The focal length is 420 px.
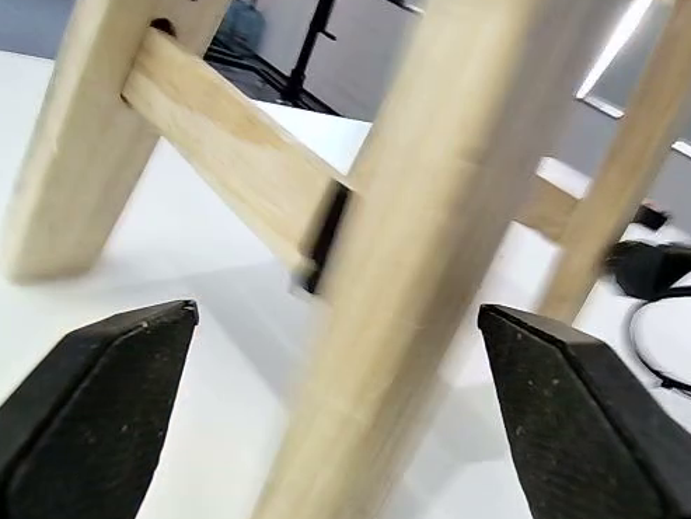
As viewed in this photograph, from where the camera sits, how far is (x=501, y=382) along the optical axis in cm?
8.6

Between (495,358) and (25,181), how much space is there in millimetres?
179

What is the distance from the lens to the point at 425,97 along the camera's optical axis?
83 millimetres

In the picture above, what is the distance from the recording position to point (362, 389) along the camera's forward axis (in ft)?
0.300

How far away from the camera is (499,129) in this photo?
8.3 centimetres

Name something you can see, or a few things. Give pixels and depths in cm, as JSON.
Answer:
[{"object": "crossbar", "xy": [227, 160], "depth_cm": 13.6}]

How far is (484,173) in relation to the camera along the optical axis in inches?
3.34

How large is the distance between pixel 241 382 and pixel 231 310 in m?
0.047

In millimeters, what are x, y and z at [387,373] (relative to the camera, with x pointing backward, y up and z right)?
(-90, -25, 9)

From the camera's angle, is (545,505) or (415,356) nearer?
(545,505)

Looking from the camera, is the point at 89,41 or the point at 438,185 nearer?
the point at 438,185

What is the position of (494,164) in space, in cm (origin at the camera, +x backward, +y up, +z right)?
(-8.6, 1.9, 3.0)

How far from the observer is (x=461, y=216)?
85mm

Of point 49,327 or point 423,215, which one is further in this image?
point 49,327

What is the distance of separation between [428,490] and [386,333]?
5.21 inches

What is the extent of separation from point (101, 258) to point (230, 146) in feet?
0.407

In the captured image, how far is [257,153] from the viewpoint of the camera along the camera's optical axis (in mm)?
129

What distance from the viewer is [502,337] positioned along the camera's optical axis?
87mm
